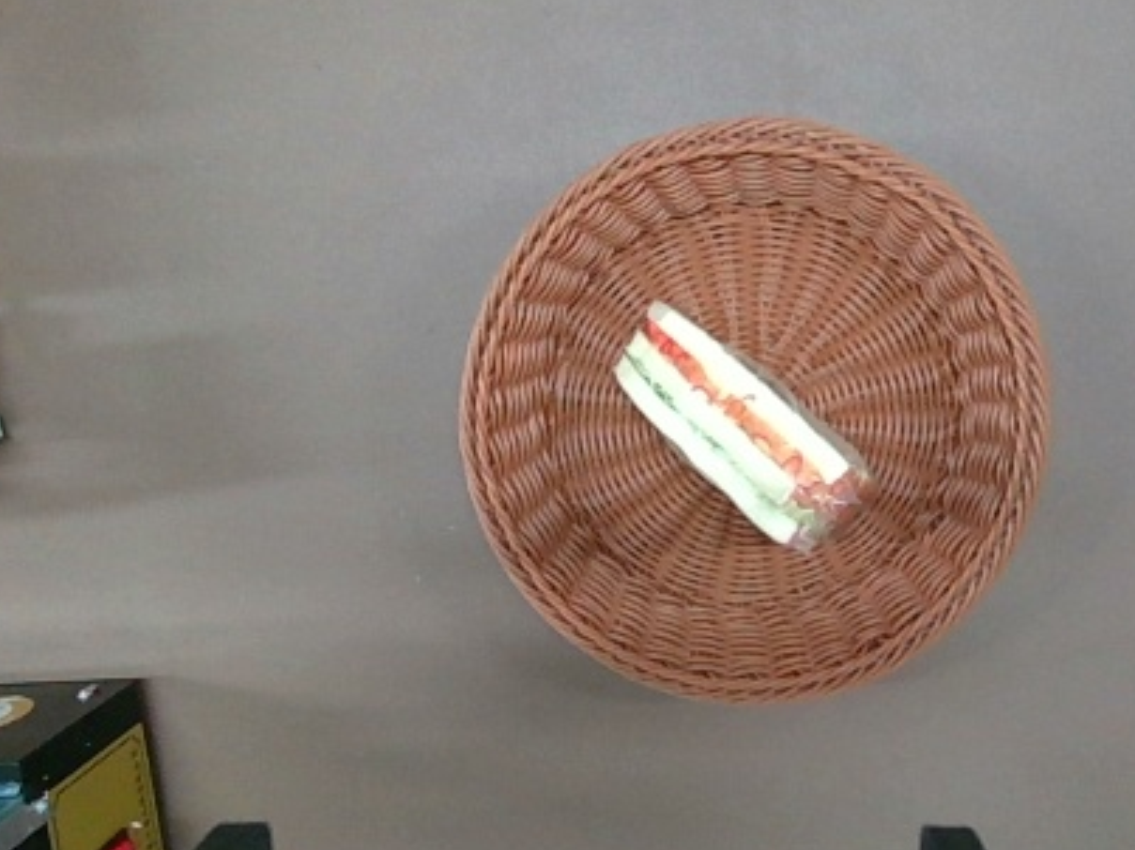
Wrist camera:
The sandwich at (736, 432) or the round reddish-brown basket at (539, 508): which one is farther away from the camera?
round reddish-brown basket
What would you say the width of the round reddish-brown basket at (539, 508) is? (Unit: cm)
29.1
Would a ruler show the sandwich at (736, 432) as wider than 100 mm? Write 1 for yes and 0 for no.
0
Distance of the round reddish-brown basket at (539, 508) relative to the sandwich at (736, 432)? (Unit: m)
0.134
